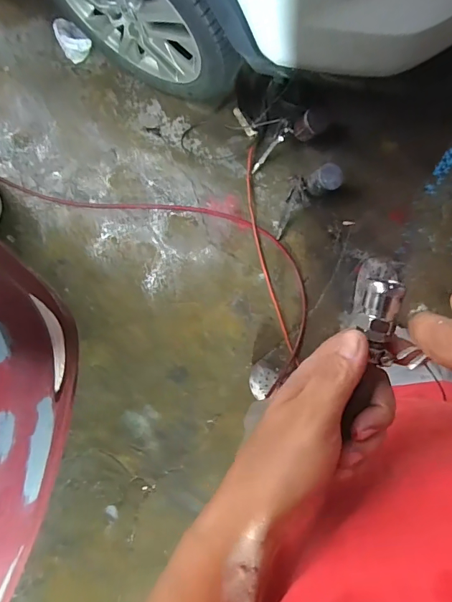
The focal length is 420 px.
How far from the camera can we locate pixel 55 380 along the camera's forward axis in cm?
97.6

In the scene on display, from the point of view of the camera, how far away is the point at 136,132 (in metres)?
1.516

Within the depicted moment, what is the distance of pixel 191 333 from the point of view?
4.756 feet

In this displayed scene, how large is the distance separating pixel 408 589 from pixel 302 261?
3.969ft

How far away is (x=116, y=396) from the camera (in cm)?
145.6

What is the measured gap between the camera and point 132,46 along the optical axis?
4.471ft

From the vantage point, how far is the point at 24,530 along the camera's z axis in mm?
983

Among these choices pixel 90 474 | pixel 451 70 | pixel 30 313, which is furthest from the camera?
pixel 90 474

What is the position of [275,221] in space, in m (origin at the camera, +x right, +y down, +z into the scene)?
(0.169, -0.271, 1.421)

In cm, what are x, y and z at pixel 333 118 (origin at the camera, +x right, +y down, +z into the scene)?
(35.8, -60.9, 140.1)

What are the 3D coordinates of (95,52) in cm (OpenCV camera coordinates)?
(-47.3, -90.3, 152.6)

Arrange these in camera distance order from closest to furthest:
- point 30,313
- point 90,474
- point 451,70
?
1. point 30,313
2. point 451,70
3. point 90,474

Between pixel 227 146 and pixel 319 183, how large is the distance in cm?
37.9

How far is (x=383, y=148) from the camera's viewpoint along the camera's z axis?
1430 mm

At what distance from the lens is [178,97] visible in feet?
4.882

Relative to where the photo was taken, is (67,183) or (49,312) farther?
(67,183)

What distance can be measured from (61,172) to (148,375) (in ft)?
2.642

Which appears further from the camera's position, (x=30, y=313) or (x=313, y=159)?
(x=313, y=159)

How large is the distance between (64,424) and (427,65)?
1503mm

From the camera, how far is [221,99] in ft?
4.874

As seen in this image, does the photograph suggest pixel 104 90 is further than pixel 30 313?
Yes

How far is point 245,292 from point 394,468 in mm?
1133

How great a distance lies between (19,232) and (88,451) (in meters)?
0.838
